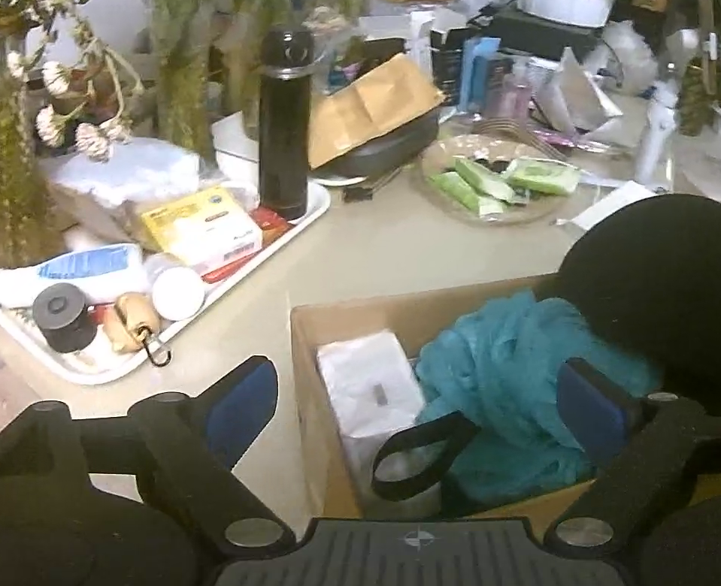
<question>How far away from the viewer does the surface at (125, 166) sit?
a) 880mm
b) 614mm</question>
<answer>b</answer>
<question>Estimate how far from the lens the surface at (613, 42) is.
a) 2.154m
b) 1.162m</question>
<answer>b</answer>
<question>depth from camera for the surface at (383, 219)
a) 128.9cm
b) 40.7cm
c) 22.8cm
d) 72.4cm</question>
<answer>d</answer>
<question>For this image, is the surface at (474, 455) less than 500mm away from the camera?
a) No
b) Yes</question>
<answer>b</answer>
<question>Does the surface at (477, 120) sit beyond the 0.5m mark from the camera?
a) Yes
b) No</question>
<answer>a</answer>
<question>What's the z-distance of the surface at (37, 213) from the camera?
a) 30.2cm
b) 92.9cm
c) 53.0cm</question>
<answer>c</answer>
